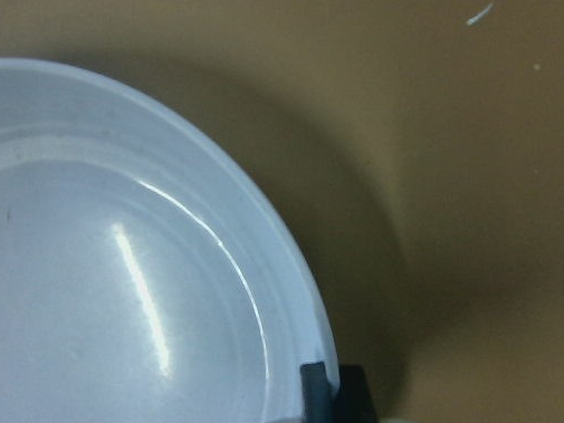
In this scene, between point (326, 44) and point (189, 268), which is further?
point (189, 268)

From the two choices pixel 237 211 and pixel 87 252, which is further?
pixel 87 252

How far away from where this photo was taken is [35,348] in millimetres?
196

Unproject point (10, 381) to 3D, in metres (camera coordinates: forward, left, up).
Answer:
(0.202, 0.105, -0.065)

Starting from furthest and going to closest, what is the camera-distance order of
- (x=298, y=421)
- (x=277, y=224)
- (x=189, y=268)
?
(x=189, y=268) > (x=277, y=224) > (x=298, y=421)

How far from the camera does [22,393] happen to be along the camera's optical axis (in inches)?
7.97

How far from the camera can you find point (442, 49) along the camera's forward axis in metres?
0.149

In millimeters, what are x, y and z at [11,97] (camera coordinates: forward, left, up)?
(176, 90, 38)

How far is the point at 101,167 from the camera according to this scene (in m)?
0.175

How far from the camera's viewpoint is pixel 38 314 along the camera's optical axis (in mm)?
193

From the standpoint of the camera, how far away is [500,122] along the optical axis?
150 mm

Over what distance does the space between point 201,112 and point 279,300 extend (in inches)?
2.58

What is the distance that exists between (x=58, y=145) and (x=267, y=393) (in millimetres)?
110

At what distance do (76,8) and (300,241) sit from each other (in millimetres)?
104

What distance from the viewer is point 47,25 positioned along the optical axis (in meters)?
0.170

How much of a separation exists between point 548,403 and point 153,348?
5.26 inches

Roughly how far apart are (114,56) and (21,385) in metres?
0.130

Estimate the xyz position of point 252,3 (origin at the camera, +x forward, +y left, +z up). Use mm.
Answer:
(157, 9, 63)

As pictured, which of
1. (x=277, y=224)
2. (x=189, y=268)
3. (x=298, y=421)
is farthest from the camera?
(x=189, y=268)

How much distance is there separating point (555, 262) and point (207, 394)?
0.124m

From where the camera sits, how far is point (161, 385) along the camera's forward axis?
0.619 ft

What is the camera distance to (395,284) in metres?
0.165

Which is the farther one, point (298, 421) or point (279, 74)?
point (279, 74)
